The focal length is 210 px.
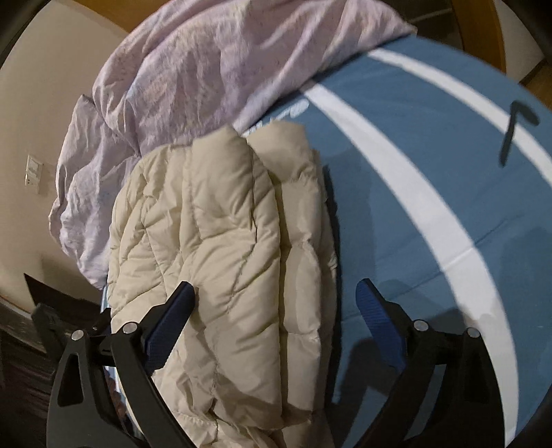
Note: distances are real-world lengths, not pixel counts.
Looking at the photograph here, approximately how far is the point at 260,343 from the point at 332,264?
0.224ft

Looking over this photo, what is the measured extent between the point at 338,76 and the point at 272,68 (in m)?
0.10

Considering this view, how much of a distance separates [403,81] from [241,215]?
23.3 cm

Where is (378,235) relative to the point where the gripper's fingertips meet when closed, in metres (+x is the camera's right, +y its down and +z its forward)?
(0.069, -0.028, 0.003)

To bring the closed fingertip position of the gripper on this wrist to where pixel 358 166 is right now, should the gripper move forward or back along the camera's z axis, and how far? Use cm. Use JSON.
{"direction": "forward", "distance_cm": 3.6}

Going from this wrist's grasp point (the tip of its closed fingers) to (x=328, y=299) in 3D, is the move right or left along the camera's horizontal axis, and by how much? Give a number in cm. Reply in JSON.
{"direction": "right", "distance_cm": 3.1}

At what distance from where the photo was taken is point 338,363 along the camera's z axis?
110mm

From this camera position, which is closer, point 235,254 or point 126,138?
point 235,254

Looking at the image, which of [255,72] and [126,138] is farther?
[126,138]

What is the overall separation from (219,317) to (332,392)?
0.293 ft

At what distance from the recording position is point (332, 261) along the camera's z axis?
13.4 cm

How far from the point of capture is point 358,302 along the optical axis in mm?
102

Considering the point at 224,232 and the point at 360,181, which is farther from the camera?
the point at 360,181

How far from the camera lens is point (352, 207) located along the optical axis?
15.5 centimetres

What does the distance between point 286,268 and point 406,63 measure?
291mm

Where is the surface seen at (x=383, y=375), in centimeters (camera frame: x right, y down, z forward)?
(6.4, 9.0, 9.0)

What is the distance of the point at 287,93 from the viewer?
286 millimetres

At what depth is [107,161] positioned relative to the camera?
364 mm

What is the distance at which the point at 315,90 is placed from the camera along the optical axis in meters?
0.26

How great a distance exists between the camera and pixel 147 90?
0.838ft

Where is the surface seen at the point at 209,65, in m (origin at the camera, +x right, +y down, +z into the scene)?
(-0.096, -0.231, 0.238)

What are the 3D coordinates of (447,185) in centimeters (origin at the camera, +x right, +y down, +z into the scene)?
(12.1, -2.6, 11.1)

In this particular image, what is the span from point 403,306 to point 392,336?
0.05 m

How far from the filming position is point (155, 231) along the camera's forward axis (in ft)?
0.46

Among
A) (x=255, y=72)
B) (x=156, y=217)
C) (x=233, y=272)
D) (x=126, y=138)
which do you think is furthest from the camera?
(x=126, y=138)

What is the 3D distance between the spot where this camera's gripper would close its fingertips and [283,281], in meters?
0.02

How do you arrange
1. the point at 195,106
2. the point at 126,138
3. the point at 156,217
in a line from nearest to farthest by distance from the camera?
the point at 156,217 → the point at 195,106 → the point at 126,138
